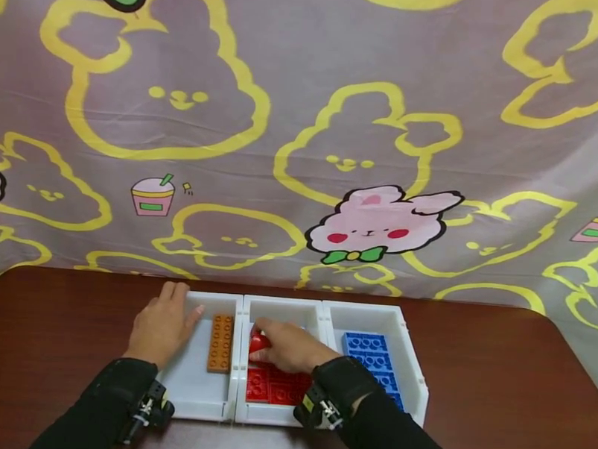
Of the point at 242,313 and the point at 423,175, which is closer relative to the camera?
the point at 423,175

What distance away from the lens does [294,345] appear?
45.6cm

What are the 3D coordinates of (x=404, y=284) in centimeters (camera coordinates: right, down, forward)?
(17.7, 11.4, 65.0)

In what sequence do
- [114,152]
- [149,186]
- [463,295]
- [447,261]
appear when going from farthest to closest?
[463,295], [447,261], [149,186], [114,152]

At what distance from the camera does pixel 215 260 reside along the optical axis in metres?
0.58

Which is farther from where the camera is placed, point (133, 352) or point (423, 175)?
point (423, 175)

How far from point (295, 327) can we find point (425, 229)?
24.8cm

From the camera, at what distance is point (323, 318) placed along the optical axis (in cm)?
54.0

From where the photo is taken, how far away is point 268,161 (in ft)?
1.36

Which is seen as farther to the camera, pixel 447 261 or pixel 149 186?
pixel 447 261

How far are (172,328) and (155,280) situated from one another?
222mm

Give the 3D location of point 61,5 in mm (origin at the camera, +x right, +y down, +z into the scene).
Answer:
(-189, -194, 259)

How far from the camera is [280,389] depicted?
1.644ft

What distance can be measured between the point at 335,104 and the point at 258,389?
0.42 metres

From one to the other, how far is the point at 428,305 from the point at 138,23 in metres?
0.66

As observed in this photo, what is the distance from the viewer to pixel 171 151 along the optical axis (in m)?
0.39

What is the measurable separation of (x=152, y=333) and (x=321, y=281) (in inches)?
12.46

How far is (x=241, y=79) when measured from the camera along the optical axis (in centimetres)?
32.7

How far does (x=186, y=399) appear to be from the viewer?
1.463ft

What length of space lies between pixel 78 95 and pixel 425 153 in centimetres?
37.4

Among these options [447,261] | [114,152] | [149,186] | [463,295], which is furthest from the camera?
[463,295]

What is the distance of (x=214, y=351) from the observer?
51.8 cm

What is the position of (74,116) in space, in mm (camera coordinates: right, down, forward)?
(-225, -121, 328)
